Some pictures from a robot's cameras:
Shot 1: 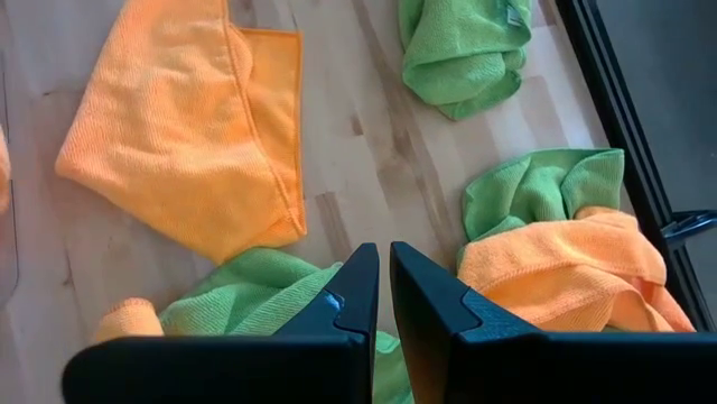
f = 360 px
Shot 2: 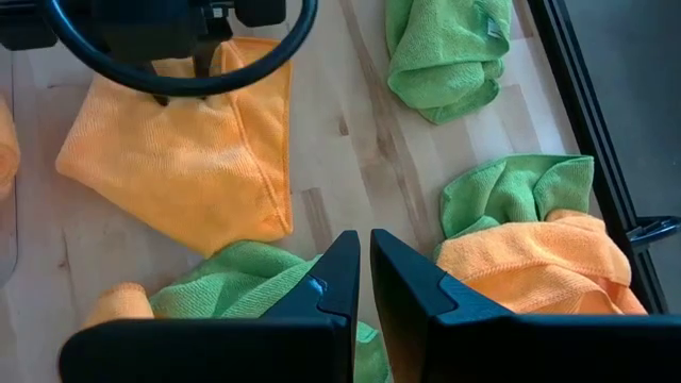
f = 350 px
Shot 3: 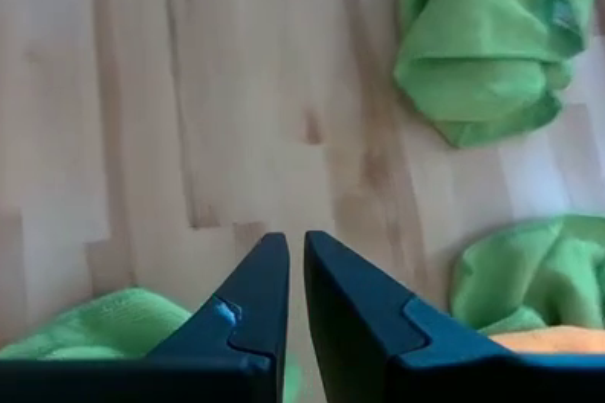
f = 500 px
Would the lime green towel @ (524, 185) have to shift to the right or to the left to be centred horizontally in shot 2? left
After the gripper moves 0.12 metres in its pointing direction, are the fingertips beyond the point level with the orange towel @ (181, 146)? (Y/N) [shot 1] N
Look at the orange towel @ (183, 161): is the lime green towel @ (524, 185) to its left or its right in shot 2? right
